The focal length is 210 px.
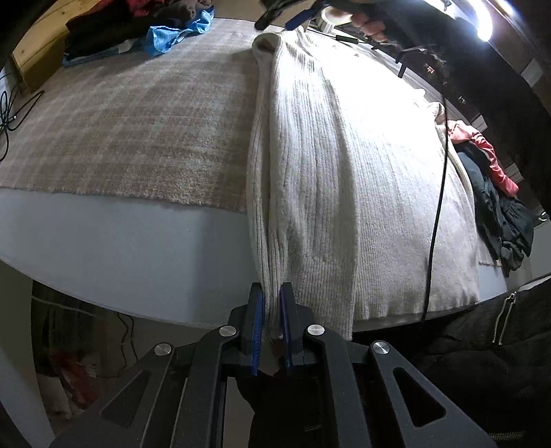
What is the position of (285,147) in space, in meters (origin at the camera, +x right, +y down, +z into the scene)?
(0.008, -0.060, 0.143)

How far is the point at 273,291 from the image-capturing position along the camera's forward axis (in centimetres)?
10.9

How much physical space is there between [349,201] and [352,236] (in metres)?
0.026

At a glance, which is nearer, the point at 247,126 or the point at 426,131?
the point at 247,126

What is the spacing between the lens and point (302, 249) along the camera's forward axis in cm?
12.8

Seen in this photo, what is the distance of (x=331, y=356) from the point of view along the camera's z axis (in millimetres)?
61

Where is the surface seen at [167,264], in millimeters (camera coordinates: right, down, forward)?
(-65, 20, 116)

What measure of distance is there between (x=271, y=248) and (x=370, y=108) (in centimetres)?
21.9

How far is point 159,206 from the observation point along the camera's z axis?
0.126 meters

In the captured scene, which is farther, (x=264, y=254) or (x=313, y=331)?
(x=264, y=254)

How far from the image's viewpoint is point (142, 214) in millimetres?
121

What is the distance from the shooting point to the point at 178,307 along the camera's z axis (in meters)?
0.109

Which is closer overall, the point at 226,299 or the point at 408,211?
the point at 226,299

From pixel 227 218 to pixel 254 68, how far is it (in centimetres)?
19.4

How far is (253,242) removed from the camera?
12.1 cm

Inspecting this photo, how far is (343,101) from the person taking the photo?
0.195 m

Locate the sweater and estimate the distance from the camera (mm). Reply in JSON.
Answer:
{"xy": [331, 179], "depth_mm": 150}
